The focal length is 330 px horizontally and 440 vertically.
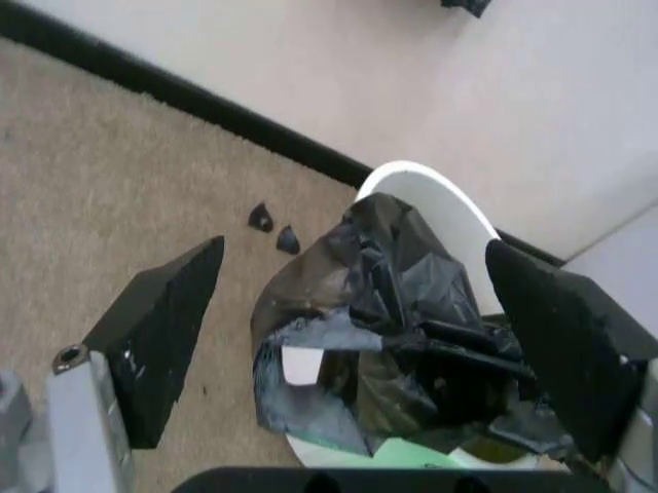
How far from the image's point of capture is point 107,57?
53.3 centimetres

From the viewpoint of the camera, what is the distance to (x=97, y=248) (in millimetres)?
448

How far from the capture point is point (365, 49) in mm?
561

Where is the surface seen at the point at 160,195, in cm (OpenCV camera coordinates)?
(-26.9, -6.2, 52.5)

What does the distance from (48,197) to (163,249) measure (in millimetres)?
152

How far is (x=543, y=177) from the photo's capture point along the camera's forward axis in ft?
2.606

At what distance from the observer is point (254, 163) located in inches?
25.59

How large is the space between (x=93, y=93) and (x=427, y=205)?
0.546 m

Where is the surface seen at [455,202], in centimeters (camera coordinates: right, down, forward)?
(16.5, -4.3, 42.8)

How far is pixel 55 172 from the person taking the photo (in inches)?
18.05

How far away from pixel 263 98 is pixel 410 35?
0.889 ft

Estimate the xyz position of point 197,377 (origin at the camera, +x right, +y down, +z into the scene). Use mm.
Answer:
(-178, 133, 446)

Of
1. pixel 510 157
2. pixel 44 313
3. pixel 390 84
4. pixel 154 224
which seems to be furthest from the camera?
pixel 510 157

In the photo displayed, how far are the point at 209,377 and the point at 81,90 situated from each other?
1.337 ft

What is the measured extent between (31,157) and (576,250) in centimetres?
131.2

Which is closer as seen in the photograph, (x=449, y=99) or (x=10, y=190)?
(x=10, y=190)

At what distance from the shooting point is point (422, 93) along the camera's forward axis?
2.047ft

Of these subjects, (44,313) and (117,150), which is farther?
(117,150)

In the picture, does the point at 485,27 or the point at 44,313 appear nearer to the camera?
the point at 44,313

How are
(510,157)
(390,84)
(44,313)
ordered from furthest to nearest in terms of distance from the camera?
(510,157) → (390,84) → (44,313)

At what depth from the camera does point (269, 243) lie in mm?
597

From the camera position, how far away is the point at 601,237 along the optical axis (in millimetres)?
975

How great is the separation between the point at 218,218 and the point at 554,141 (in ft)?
2.344
